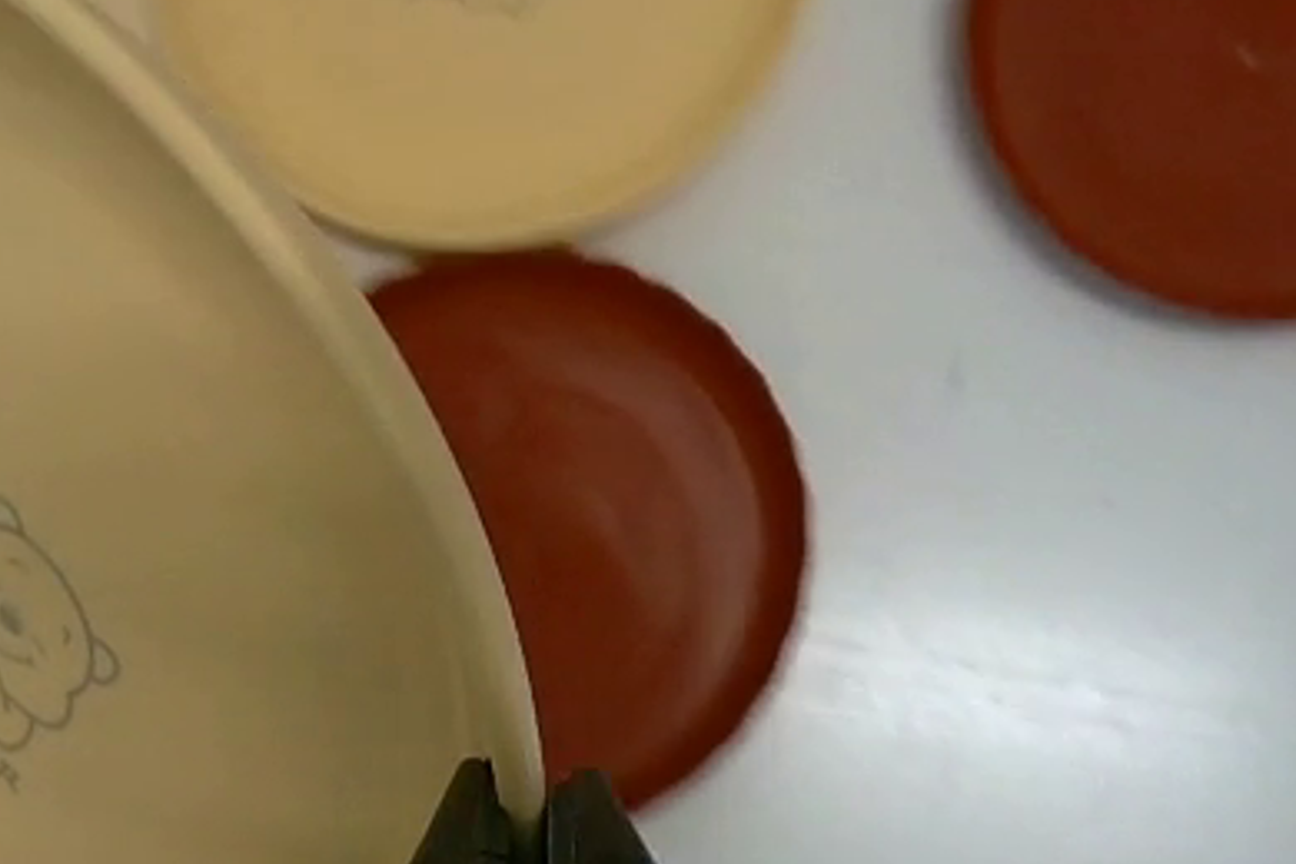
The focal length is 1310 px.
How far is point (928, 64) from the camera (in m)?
0.384
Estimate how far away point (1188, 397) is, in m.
0.376
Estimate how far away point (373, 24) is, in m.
0.396
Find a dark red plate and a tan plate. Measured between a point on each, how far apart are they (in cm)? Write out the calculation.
Dark red plate: pixel (623, 450), depth ≈ 38.9 cm
Tan plate: pixel (483, 11), depth ≈ 39.3 cm
Gap across the image ≈ 14.0 cm
Depth gap = 39.3 − 38.9 = 0.4 cm
Straight-line distance = √(gap across the image² + depth gap²) = √(14.0² + 0.4²) = 14.0 cm
